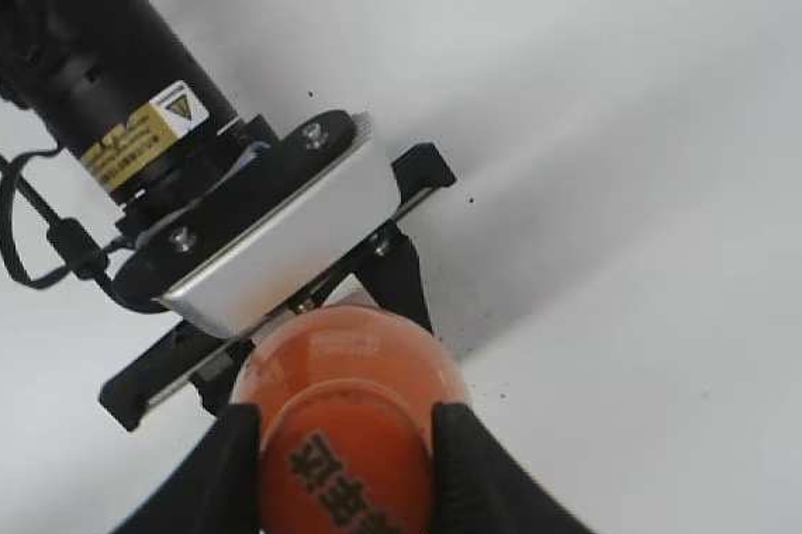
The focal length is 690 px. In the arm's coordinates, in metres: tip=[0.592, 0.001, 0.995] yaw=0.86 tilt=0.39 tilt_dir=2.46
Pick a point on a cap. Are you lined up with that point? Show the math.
Cap: at (348, 508)
Spot straight below the gripper: (348, 457)
Offset right in the picture ≈ 0.000 m
Offset up in the picture ≈ -0.003 m
Picture right, in the arm's axes = (cos(yaw), sin(yaw)) = (cos(0.86), sin(0.86)) = (0.652, 0.758)
Picture up, in the arm's axes = (-sin(yaw), cos(yaw)) = (-0.758, 0.652)
Move = offset right × picture right + offset up × picture up = 0.000 × (0.652, 0.758) + (-0.003) × (-0.758, 0.652) = (0.002, -0.002) m
Target = tip + move = (0.592, 0.001) + (0.002, -0.002) = (0.594, -0.001) m
Length of the move = √(0.002² + (-0.002)²) = 0.003 m
Lined up (within 0.02 m)? 0.003 < 0.02, so yes
